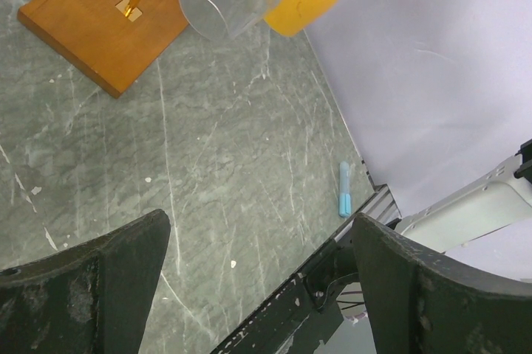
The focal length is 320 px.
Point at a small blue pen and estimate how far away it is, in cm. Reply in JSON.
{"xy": [343, 167], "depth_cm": 66.1}
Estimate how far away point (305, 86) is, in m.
0.654
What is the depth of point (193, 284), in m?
0.389
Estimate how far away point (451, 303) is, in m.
0.066
